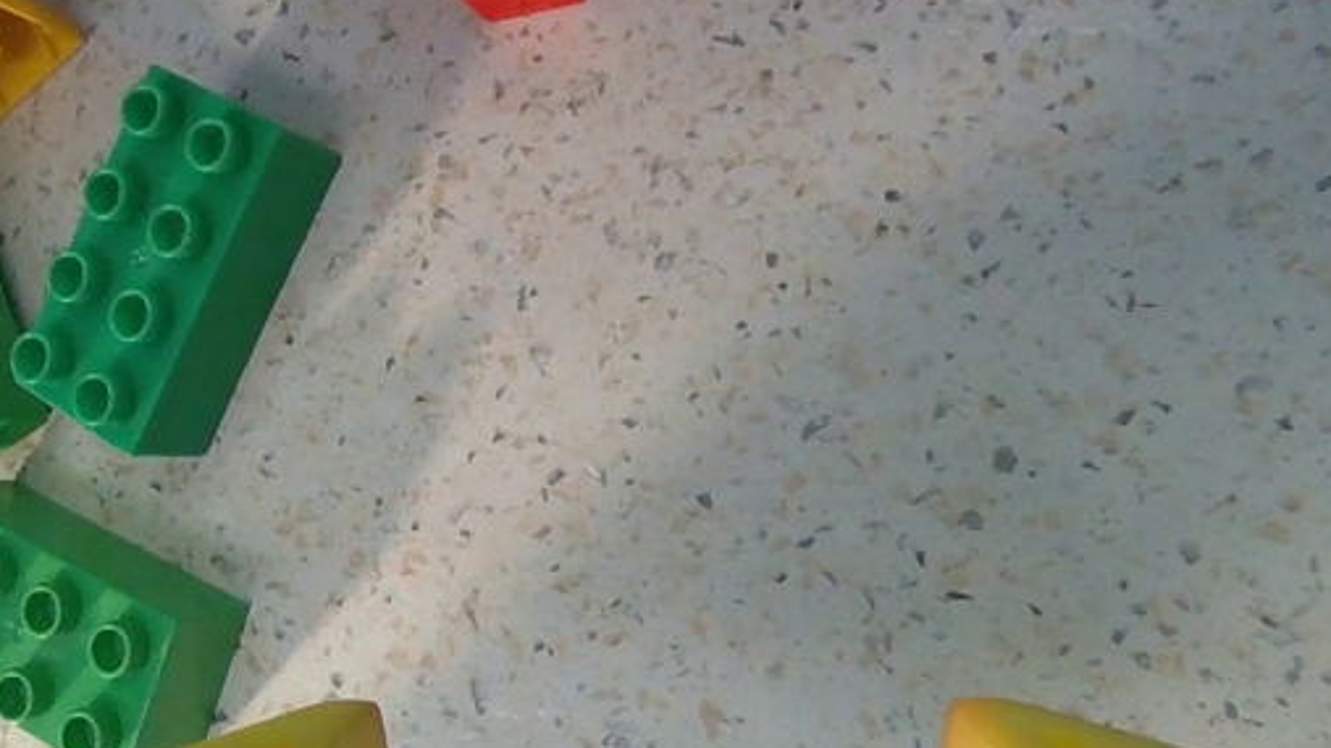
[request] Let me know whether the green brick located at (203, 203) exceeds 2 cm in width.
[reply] Yes
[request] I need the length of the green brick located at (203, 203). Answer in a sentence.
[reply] The longest side of the green brick located at (203, 203) is approximately 6.0 cm.
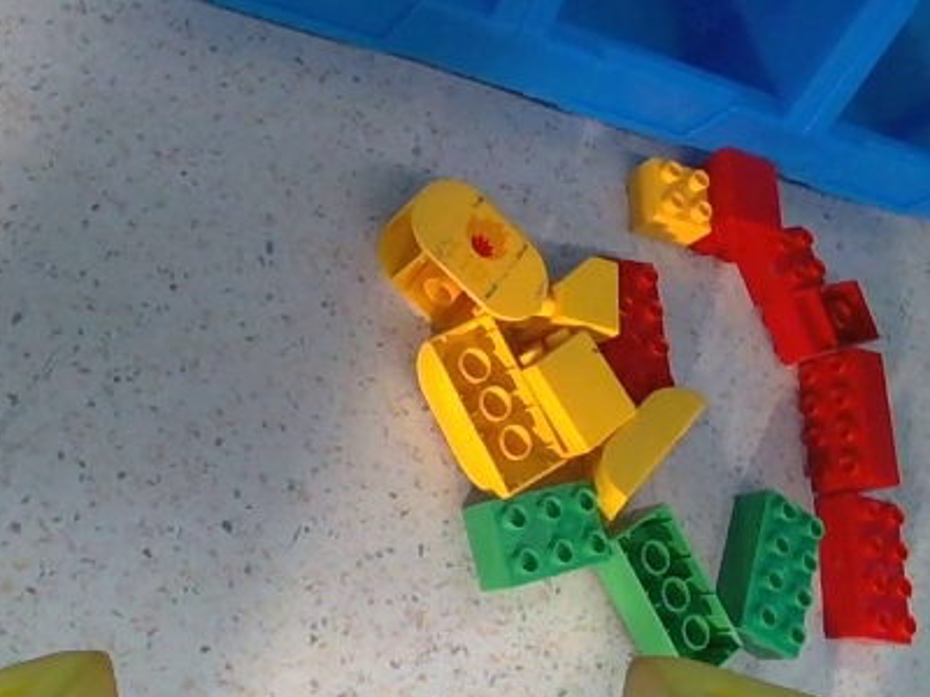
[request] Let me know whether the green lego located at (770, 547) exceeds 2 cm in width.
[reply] Yes
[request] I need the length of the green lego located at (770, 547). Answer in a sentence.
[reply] The longest side of the green lego located at (770, 547) is approximately 6.5 cm.
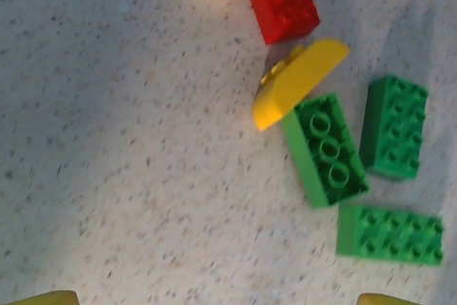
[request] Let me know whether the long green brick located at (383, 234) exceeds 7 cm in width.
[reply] No
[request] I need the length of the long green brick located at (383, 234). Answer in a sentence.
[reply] The longest side of the long green brick located at (383, 234) is approximately 6.5 cm.
